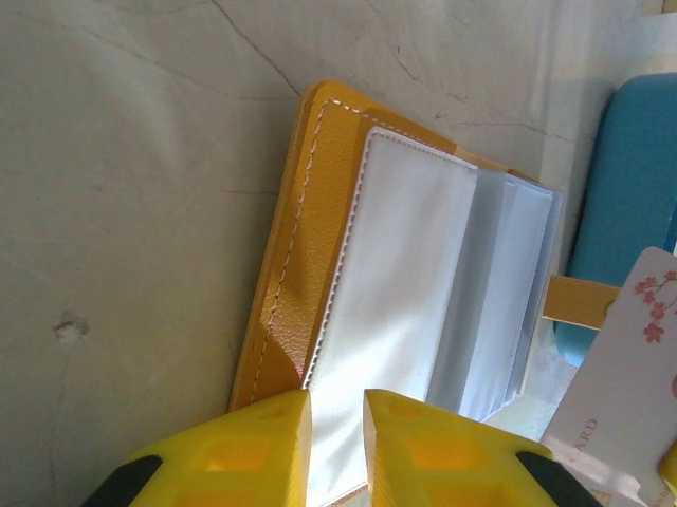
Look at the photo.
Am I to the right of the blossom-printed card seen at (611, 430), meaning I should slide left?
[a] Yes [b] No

[b] No

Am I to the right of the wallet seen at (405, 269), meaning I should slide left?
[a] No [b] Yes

[a] No

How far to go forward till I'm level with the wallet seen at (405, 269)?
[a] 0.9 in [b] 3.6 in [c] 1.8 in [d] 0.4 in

[a] 0.9 in

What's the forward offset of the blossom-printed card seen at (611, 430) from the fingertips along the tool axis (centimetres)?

1.7 cm.

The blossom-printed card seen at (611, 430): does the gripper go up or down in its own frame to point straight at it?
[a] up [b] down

[b] down

